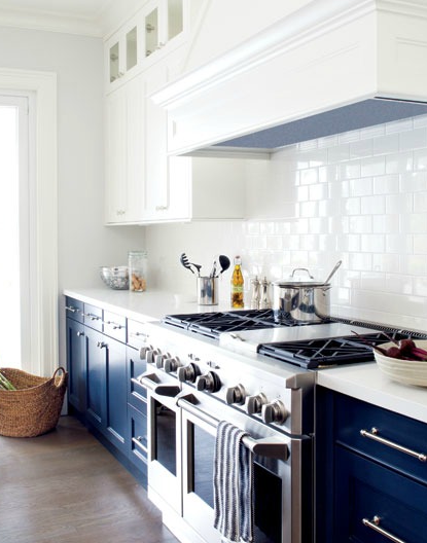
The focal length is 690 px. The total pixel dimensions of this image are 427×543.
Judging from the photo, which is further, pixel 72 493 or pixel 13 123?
pixel 13 123

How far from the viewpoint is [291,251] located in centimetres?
330

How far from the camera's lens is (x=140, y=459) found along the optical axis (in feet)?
11.3

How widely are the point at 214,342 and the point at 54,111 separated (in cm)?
284

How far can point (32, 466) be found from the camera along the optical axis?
12.6 ft

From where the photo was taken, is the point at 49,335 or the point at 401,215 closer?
the point at 401,215

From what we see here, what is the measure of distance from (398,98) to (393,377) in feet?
2.48

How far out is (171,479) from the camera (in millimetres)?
2903

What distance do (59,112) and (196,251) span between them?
4.88ft

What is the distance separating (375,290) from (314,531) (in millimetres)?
1052

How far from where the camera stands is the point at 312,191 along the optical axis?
313cm

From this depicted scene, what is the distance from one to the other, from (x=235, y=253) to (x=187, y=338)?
121cm

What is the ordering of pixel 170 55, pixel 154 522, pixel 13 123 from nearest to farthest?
pixel 154 522
pixel 170 55
pixel 13 123

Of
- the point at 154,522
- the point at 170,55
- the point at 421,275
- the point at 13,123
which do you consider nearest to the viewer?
the point at 421,275

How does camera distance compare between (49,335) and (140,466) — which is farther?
(49,335)

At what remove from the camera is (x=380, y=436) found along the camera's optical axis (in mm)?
1763

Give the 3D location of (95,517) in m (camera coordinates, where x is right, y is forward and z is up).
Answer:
(-0.54, 3.16, -1.12)

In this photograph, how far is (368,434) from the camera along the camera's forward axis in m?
1.80

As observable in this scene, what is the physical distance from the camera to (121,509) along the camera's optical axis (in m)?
3.25

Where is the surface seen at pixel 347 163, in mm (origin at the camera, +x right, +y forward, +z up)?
(559, 2866, 454)

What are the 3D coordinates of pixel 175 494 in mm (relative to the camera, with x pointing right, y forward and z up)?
(-156, 2857, -916)

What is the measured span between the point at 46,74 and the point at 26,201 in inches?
34.6

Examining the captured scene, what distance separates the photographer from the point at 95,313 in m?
4.13
